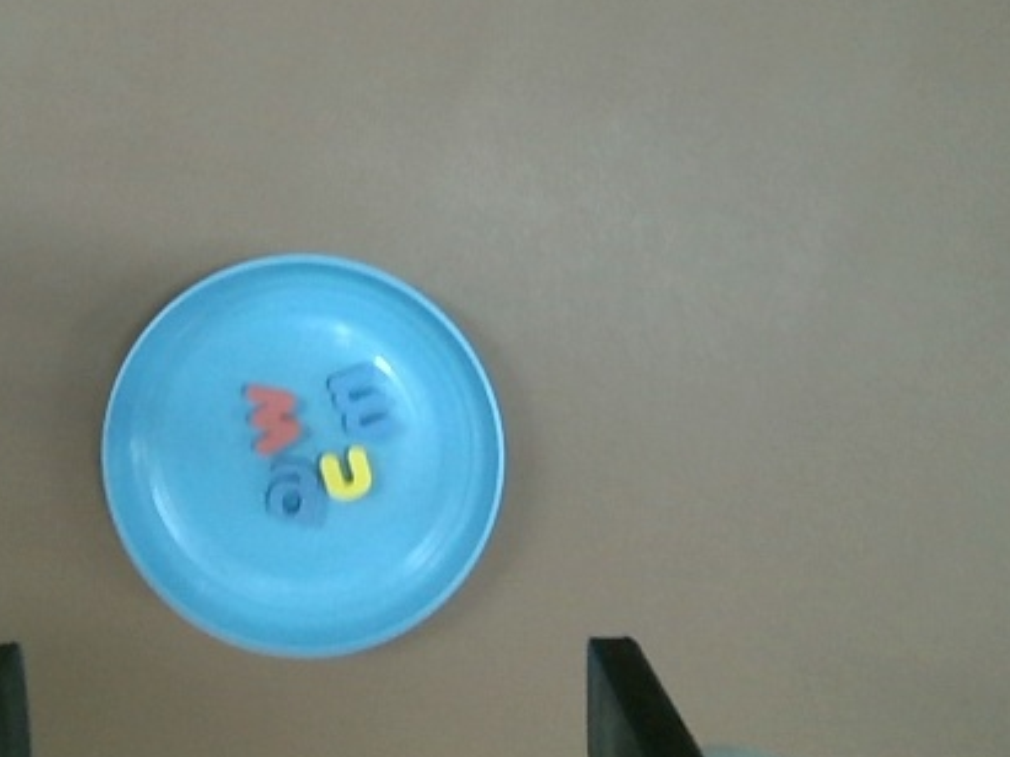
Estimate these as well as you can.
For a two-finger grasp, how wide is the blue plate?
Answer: 19.5 cm
